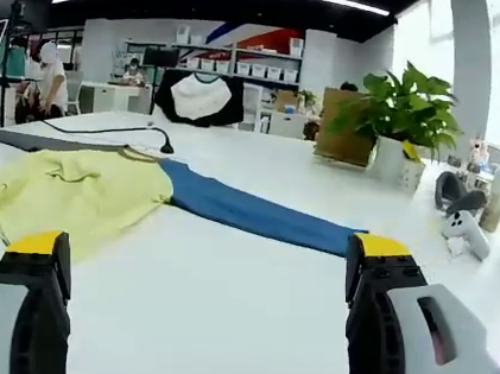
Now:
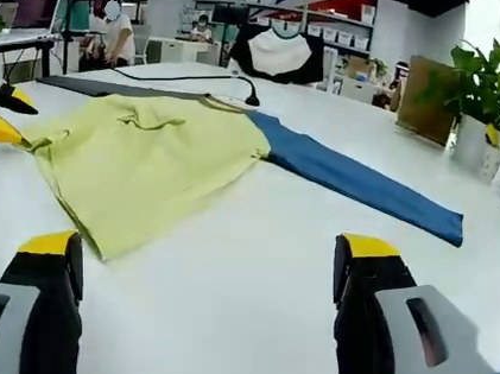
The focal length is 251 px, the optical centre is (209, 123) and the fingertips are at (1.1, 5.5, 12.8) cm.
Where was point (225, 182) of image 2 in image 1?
[129, 225]
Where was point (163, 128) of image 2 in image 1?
[83, 181]
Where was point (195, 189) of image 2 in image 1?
[105, 230]
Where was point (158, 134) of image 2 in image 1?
[79, 186]
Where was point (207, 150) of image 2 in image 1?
[119, 197]
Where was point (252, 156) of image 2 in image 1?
[155, 201]
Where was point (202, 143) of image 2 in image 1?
[115, 191]
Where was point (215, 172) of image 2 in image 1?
[123, 217]
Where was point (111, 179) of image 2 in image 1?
[42, 224]
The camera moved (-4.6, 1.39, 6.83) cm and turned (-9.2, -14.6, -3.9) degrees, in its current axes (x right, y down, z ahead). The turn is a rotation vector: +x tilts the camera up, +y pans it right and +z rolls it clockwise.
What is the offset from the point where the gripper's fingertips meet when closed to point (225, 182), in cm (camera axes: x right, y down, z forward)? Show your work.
Same point in image 1: (129, 225)
Lens distortion: too large to triangulate
Depth by eye ≈ 25.3 cm
Right of the camera ≈ 1.6 cm
Down from the camera ≈ 6.1 cm
Offset = (right, down, depth) − fingertips = (1.6, 6.1, 25.3) − (1.1, 5.5, 12.8) = (0.5, 0.6, 12.5) cm
Between the fingers? no
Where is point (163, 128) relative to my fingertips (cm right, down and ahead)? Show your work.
Same point in image 1: (83, 181)
Lens distortion: too large to triangulate
Depth by eye ≈ 36.4 cm
Right of the camera = (x − centre x) × depth / focal length = (163 − 209) × 36.4 / 251 = -6.7 cm
Down from the camera = (y − centre y) × depth / focal length = (128 − 123) × 36.4 / 251 = 0.7 cm
Offset = (right, down, depth) − fingertips = (-6.7, 0.7, 36.4) − (1.1, 5.5, 12.8) = (-7.8, -4.8, 23.6) cm
Between the fingers? no
